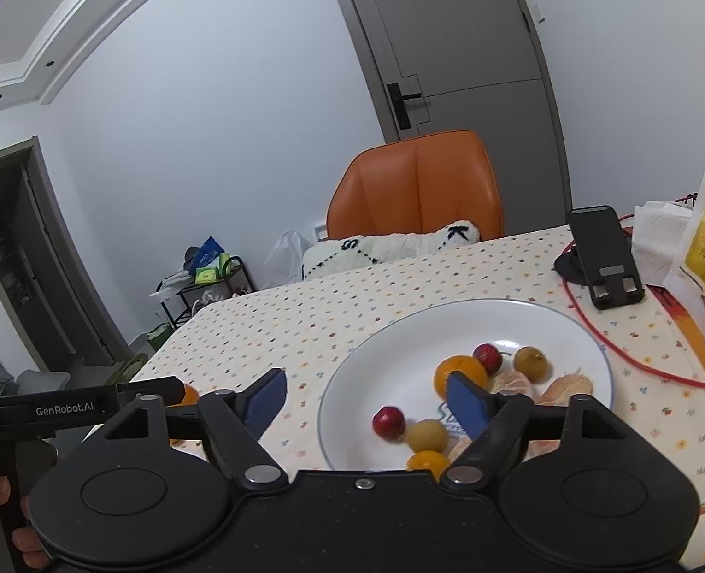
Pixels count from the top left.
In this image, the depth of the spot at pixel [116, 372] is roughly 224.3 centimeters.
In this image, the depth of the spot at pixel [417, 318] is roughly 30.5 centimeters.
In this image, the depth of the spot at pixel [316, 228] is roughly 183.0 centimeters.
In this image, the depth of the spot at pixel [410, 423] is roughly 24.1 centimeters.
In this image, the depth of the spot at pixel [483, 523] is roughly 4.2 centimeters.
